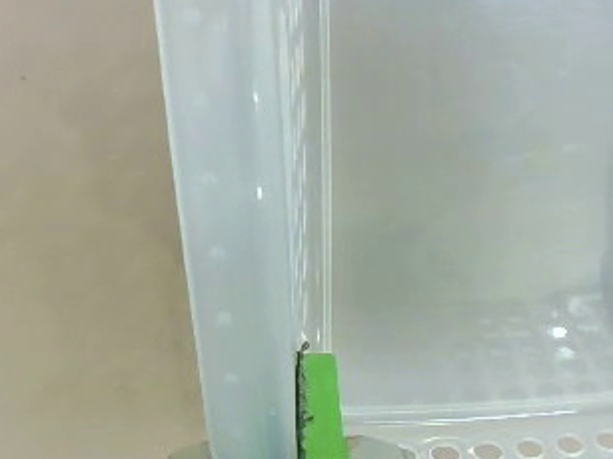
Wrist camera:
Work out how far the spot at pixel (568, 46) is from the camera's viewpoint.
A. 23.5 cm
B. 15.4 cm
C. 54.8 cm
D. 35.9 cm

B

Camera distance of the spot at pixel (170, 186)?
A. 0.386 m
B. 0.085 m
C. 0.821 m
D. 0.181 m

D

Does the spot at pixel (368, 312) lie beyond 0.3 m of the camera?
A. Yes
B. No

B

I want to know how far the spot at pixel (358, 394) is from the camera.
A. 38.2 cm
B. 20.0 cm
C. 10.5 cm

B

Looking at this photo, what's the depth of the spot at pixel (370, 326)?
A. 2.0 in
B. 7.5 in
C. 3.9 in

B

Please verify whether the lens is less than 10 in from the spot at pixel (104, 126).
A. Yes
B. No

A

